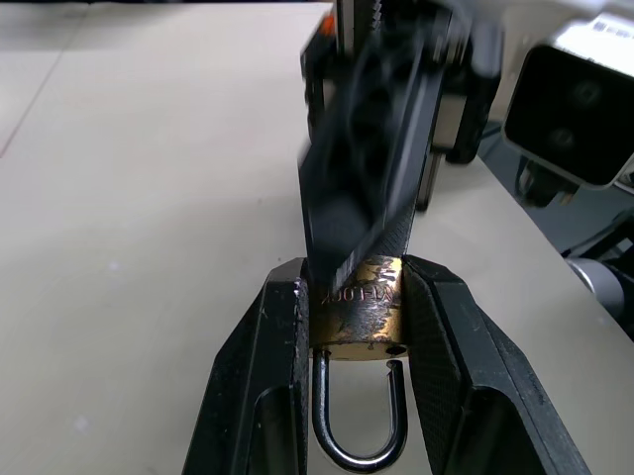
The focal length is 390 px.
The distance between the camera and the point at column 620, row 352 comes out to 0.209m.
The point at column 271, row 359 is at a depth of 0.062m.
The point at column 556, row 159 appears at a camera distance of 0.131m.
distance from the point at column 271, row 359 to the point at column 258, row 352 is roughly 0.003m
